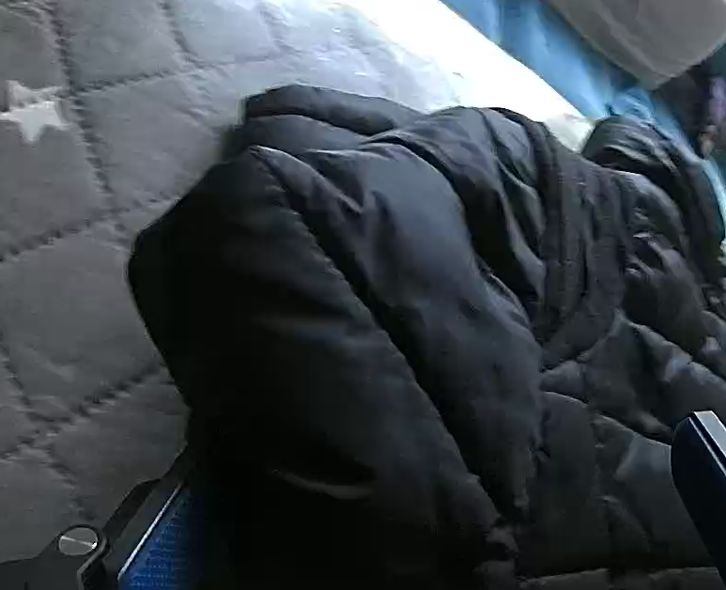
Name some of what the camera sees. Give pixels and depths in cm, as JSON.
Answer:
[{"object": "black quilted puffer jacket", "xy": [461, 358], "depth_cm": 11.4}]

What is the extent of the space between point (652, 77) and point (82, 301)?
180.2 centimetres

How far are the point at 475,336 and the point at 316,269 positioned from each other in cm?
3.8

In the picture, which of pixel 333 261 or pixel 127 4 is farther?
pixel 127 4

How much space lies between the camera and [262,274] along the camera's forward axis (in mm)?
99

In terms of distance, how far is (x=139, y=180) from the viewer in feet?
0.674

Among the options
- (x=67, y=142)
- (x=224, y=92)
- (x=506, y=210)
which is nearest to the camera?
(x=506, y=210)

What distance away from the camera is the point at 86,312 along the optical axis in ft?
0.589

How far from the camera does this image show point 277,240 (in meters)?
0.101

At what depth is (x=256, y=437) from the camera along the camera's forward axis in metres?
0.098

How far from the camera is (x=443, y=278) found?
0.389 ft

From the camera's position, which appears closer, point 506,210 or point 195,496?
point 195,496

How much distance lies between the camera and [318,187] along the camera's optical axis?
10.7cm

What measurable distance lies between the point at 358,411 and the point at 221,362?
0.026 m

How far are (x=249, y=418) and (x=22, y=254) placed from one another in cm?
12.6

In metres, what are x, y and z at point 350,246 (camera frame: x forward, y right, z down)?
(0.106, -0.002, -0.009)

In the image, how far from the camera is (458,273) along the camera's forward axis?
0.122 meters

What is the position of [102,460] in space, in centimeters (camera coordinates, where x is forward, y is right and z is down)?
(16.6, -8.5, 5.3)
